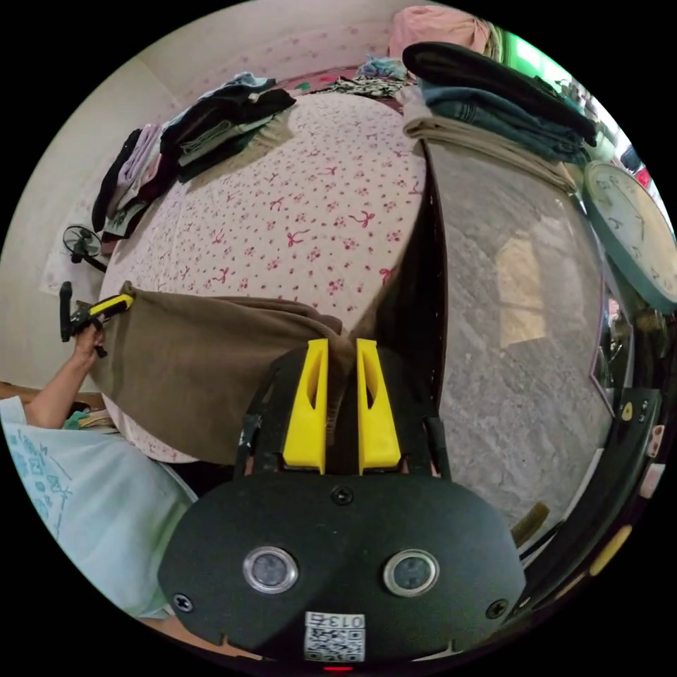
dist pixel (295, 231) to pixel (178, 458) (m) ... 0.406
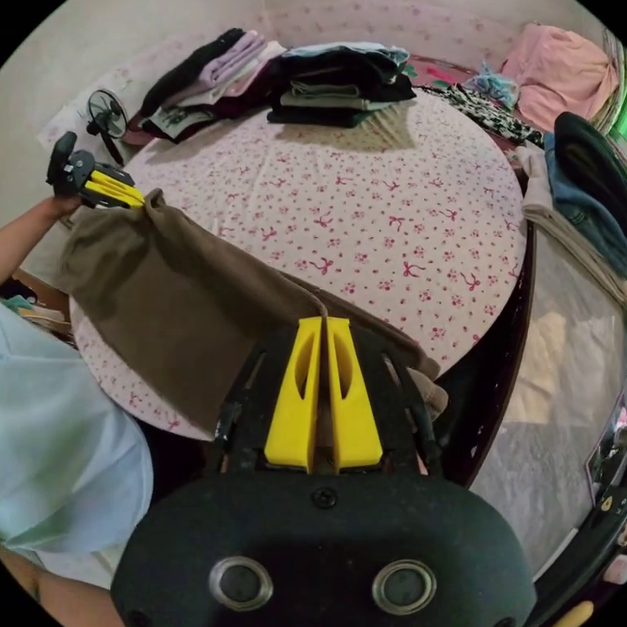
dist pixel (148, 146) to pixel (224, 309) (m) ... 0.949
